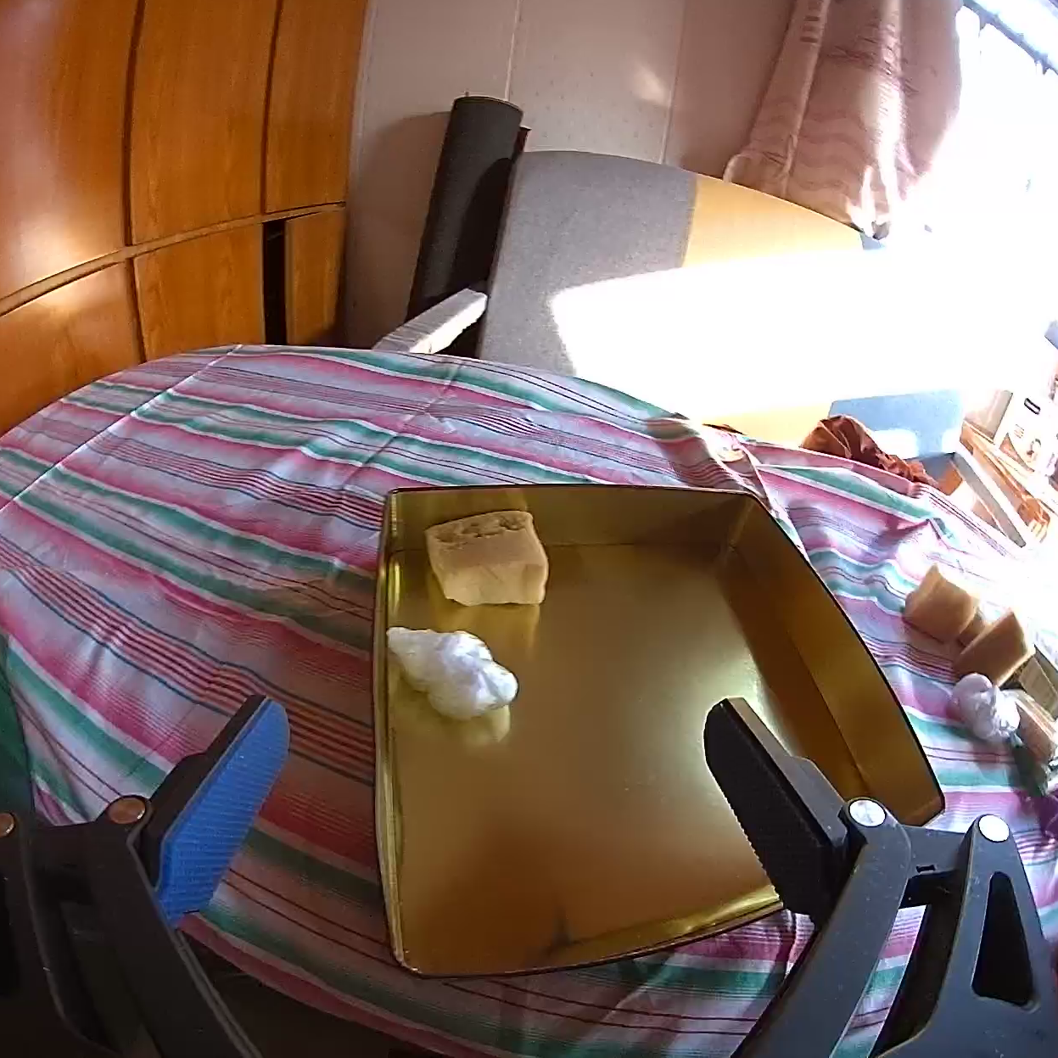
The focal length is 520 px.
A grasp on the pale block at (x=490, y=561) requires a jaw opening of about seventy-two millimetres.
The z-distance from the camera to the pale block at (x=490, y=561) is three hundred ten millimetres.
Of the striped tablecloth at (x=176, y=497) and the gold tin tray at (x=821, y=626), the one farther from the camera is the striped tablecloth.
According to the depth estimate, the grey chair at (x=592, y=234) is eight hundred ninety-seven millimetres from the camera.
